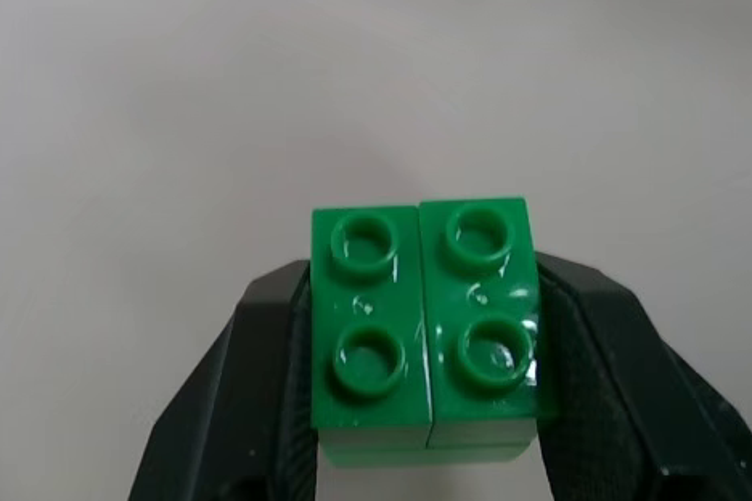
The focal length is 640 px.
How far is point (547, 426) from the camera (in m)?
0.083
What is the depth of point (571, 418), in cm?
7.6
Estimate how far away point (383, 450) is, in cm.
9.2
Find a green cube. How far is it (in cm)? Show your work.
Location: (370, 373)
Edges: (364, 207), (373, 448)
Apparent span = sqrt((373 - 364)**2 + (448 - 207)**2) = 241 px
Actual span ~ 3.3 cm
Distance from the camera = focal length * actual span / apparent span = 640 * 3.3 / 241 = 8.8 cm
